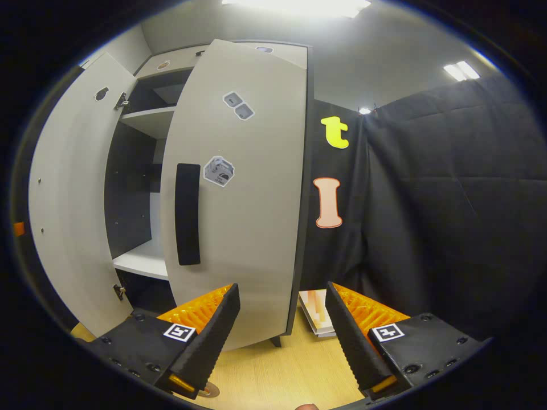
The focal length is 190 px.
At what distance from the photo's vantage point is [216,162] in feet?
0.82

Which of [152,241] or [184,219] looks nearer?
[184,219]

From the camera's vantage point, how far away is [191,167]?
195 millimetres

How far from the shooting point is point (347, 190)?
39.85 inches

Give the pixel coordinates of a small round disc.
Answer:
(211, 390)

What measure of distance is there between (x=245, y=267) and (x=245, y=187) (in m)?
0.16

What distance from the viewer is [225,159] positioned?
254 mm

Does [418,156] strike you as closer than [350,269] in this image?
Yes

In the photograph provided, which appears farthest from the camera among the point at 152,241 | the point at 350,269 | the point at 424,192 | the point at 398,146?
the point at 350,269

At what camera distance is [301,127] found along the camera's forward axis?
0.31 m

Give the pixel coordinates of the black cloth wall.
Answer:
(458,216)

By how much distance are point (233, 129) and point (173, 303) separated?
0.64m

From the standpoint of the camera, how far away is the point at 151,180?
21.44 inches

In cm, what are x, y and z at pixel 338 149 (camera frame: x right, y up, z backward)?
(39.6, 39.3, -101.5)

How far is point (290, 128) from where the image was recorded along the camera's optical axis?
0.983 feet

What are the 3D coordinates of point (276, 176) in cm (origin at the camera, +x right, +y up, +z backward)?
(0.4, 5.5, -29.9)

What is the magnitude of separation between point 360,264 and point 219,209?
3.313ft

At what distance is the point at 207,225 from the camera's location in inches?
10.04

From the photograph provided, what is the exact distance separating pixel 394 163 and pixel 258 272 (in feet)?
3.14
